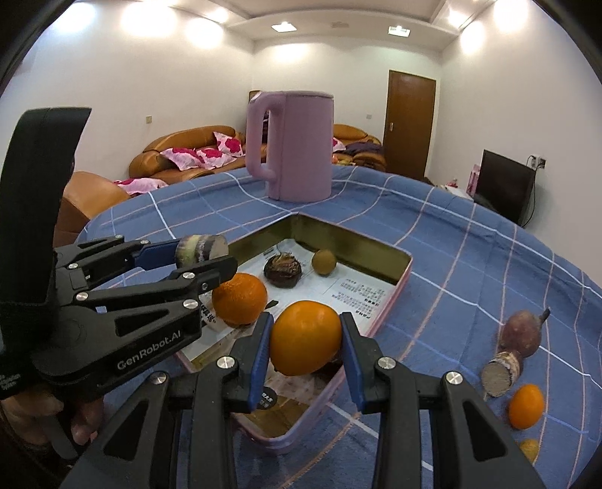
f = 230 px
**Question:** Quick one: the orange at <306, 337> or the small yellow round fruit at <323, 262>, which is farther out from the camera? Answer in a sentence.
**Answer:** The small yellow round fruit sits farther back.

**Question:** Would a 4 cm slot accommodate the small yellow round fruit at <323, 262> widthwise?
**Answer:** yes

